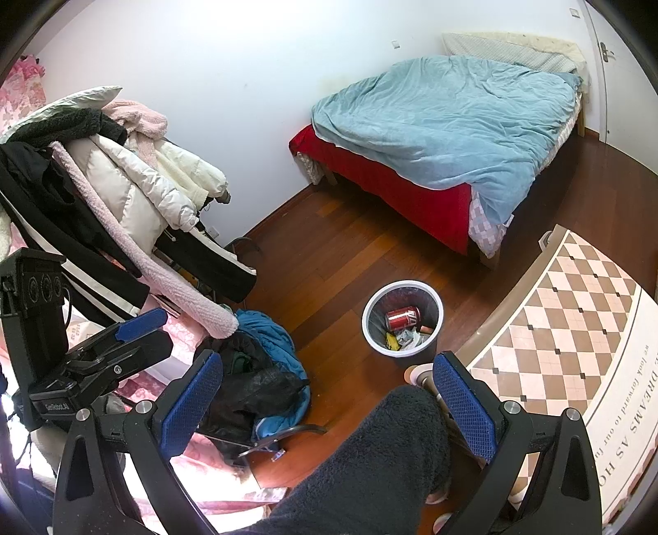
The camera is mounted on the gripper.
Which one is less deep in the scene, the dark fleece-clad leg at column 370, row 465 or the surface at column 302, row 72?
the dark fleece-clad leg at column 370, row 465

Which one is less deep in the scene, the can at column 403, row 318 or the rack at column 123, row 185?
the rack

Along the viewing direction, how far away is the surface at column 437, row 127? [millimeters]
758 mm

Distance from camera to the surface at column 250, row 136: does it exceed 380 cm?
no

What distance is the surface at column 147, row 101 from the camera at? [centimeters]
102.3 cm

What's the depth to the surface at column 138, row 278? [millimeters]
575 mm

